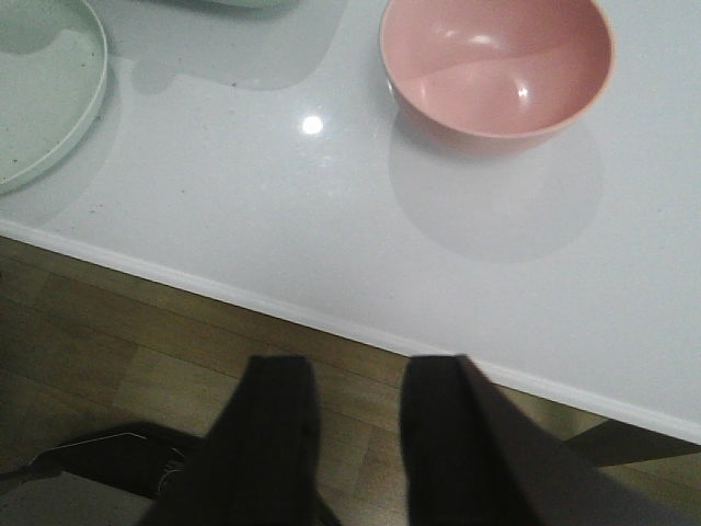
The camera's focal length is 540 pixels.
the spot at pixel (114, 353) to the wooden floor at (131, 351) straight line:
36mm
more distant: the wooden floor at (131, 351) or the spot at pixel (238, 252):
the wooden floor at (131, 351)
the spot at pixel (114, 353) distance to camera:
1111mm
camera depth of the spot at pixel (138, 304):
1148mm
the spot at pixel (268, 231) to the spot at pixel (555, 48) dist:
212mm
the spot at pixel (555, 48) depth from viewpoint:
338mm
